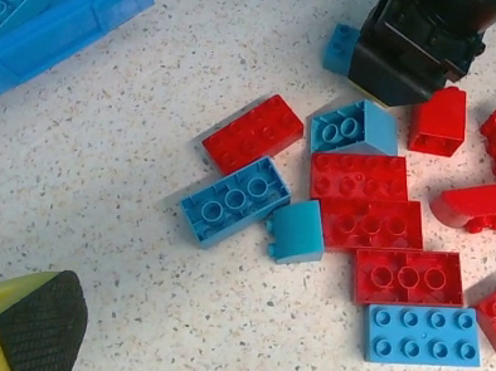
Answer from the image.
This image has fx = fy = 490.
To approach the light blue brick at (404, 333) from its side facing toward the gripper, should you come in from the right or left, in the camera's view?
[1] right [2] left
2

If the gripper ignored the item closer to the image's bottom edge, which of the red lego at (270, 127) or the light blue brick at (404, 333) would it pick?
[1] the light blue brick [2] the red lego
2

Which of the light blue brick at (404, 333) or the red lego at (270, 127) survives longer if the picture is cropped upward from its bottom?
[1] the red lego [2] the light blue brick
1

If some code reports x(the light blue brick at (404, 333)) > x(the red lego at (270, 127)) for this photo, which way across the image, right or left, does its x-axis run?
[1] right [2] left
1

